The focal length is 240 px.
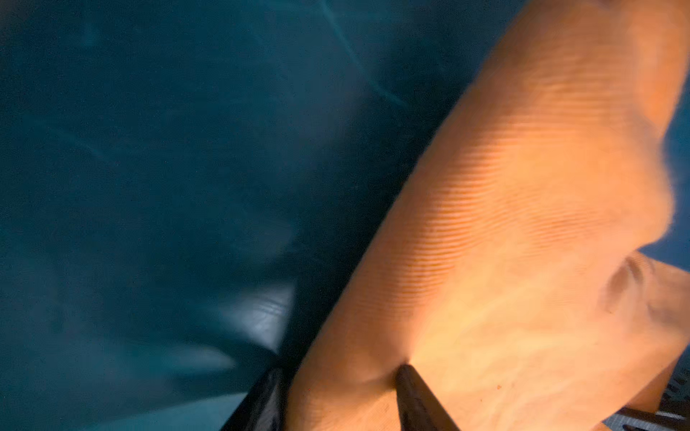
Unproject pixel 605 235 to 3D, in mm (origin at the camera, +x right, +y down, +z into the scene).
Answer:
(92, 5, 84)

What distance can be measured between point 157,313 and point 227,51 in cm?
6.6

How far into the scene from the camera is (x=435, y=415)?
0.064 metres

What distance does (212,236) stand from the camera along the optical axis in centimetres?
6.5

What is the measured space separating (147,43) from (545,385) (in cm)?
21.9

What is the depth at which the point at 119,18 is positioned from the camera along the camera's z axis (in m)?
0.042

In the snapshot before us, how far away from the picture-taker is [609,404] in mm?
181

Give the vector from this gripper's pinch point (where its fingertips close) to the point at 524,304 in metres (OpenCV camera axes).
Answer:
(0.075, -0.018, 0.004)

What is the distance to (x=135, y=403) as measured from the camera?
0.075 metres

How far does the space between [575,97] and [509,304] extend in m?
0.074

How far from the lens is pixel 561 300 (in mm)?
105

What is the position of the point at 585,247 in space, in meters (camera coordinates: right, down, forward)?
(0.086, 0.009, 0.085)

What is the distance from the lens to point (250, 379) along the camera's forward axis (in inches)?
3.54

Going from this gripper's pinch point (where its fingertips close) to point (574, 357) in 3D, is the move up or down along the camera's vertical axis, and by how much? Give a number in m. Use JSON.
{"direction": "down", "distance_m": 0.022}

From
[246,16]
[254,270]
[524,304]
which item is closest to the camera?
[246,16]

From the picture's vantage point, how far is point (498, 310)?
96mm

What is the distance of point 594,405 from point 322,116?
10.53 inches

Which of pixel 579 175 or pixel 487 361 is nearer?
pixel 579 175

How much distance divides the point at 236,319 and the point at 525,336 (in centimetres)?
12.5

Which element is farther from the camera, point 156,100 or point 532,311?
point 532,311

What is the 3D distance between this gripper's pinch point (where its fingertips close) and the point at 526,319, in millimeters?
82

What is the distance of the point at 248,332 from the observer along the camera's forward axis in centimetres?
8.1

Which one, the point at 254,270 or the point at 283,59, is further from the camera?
the point at 254,270

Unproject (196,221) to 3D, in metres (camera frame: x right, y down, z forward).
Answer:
(-0.037, 0.000, 0.062)

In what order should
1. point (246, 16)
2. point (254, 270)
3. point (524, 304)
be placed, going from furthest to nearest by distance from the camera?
point (524, 304)
point (254, 270)
point (246, 16)

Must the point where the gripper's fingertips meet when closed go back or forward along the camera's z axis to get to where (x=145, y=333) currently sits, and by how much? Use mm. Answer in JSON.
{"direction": "back", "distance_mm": 27}
